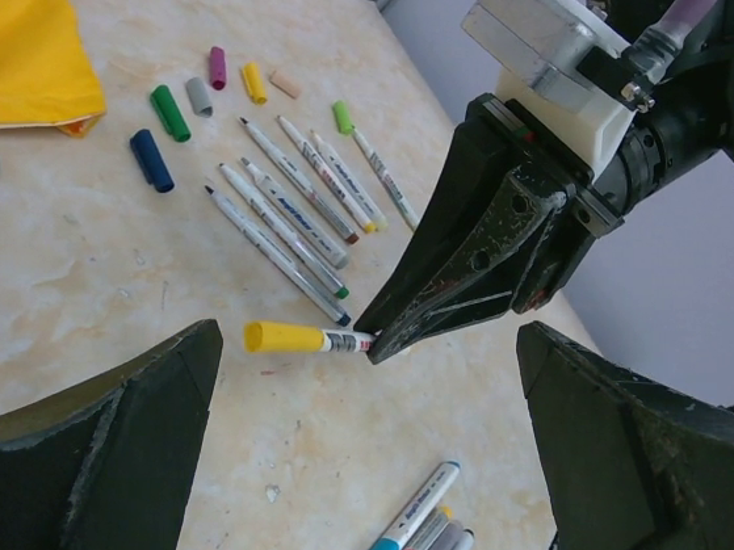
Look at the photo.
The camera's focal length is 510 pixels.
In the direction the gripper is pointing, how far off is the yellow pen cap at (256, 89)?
318mm
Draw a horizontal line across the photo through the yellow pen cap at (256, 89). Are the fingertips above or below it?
below
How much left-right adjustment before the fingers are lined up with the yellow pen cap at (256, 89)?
left by 98mm
